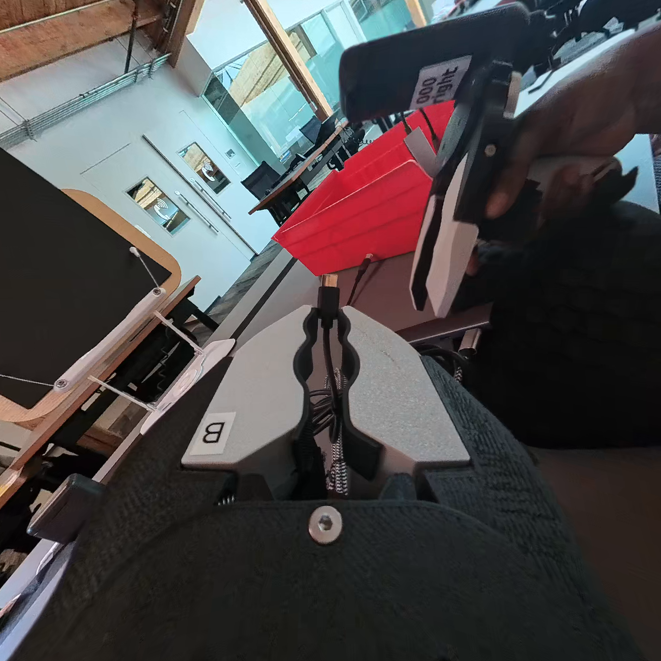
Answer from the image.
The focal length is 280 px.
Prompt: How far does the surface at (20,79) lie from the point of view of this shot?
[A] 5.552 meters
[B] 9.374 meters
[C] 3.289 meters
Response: [C]

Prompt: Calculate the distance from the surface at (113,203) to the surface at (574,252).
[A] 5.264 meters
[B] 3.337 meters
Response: [A]

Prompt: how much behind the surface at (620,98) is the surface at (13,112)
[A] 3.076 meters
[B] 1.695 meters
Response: [A]

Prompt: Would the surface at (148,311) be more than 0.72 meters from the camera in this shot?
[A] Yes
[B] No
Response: [B]

